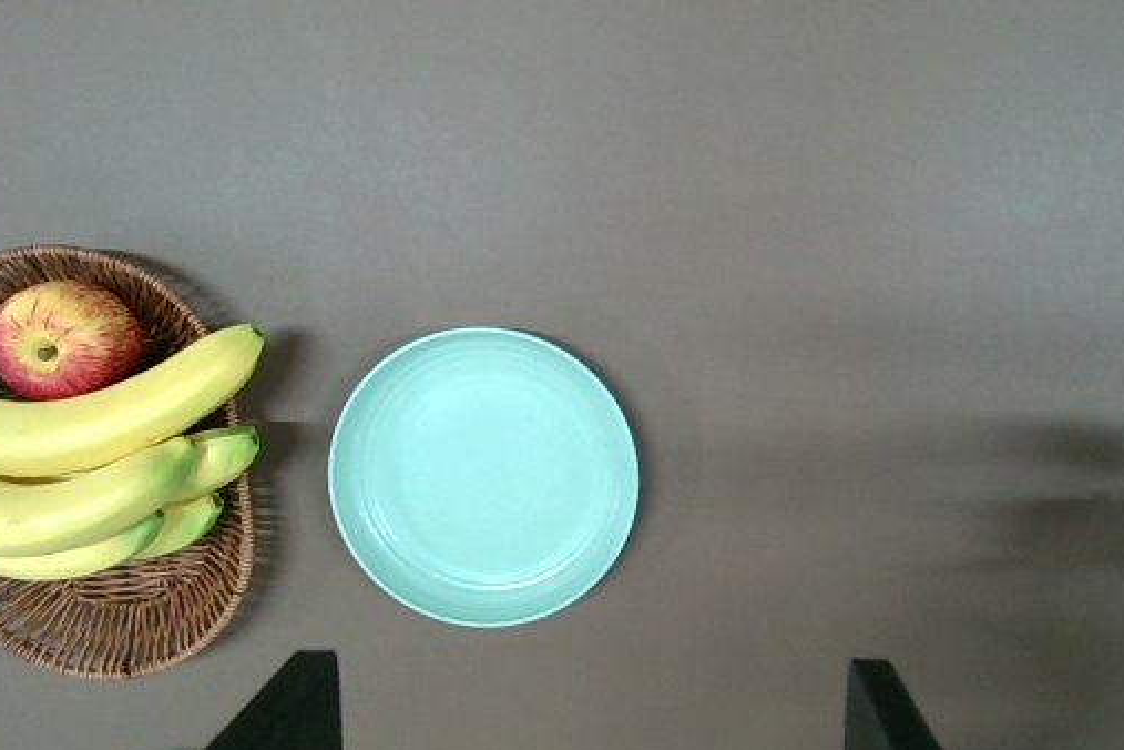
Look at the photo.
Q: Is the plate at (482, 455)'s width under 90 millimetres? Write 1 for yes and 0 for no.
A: 0
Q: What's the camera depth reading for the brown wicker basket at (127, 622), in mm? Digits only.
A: 571
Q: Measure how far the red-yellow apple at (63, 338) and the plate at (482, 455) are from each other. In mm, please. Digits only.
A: 248
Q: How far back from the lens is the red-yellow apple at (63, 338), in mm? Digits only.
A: 481
